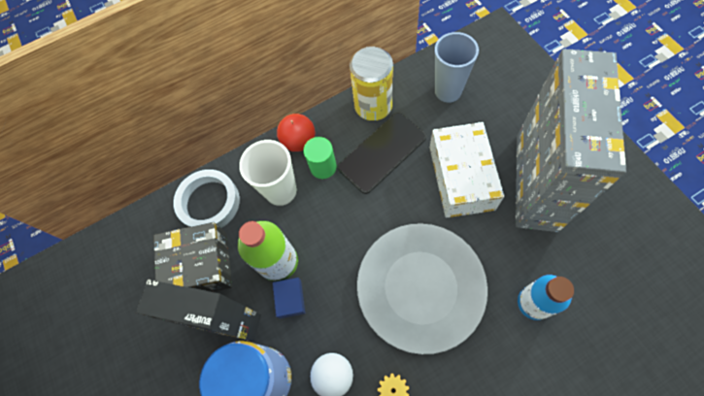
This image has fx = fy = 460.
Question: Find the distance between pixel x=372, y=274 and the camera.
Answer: 693 mm

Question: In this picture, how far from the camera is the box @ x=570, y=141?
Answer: 517 mm

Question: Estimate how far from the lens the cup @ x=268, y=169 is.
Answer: 742 mm

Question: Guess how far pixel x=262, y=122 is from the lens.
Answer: 1265 mm

